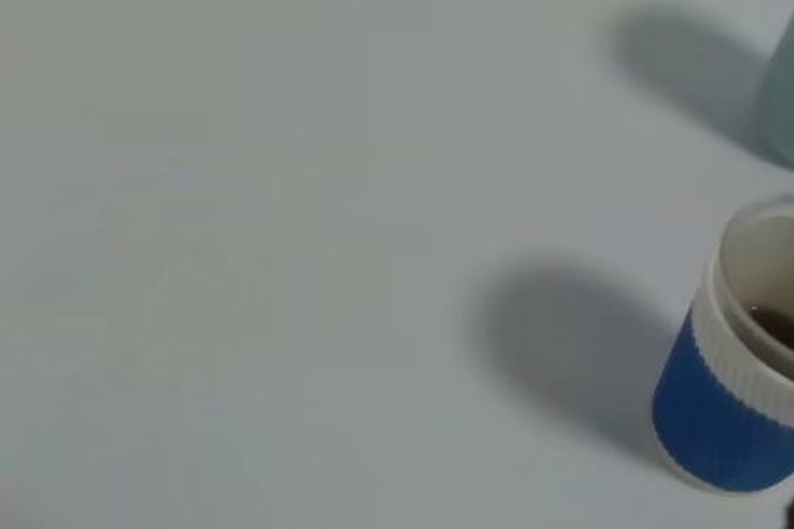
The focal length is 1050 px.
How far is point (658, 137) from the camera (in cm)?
48.3
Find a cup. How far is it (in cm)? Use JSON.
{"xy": [767, 377], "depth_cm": 29.6}
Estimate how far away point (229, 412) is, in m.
0.375
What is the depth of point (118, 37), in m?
0.510
